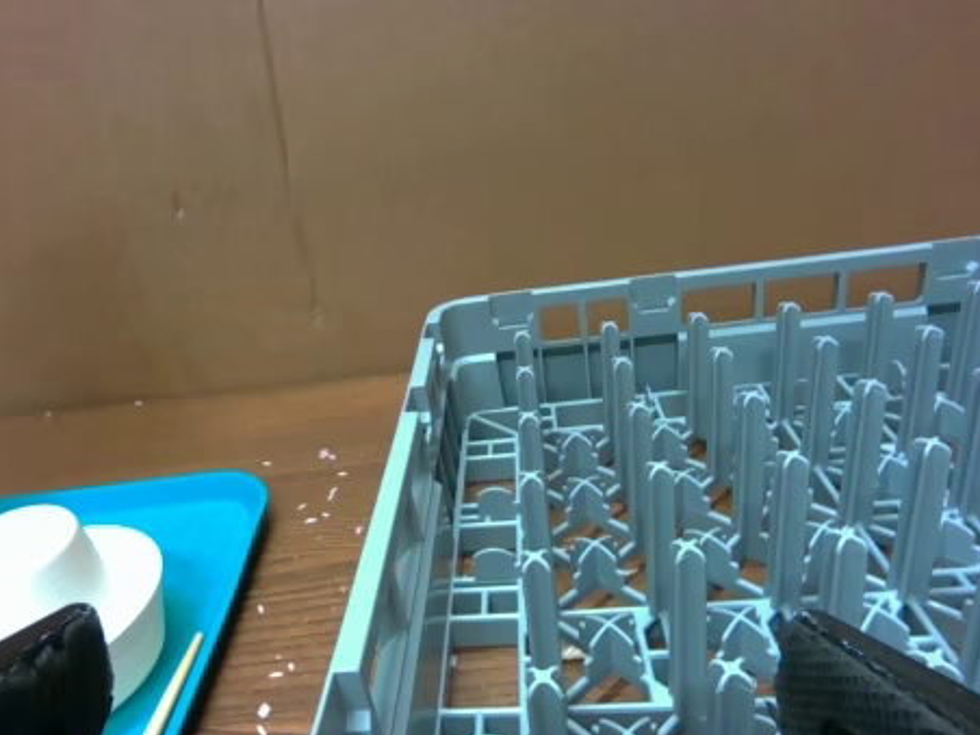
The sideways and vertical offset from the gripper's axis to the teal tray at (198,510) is 166 millimeters to the left and 203 millimeters down.
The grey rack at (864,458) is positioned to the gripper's right.
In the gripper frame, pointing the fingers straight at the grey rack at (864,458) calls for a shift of 205 millimeters to the right and 101 millimeters down.
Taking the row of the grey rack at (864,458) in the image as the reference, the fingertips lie below it.
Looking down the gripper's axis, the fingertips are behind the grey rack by 224 millimeters.
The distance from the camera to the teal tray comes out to 476 millimeters.
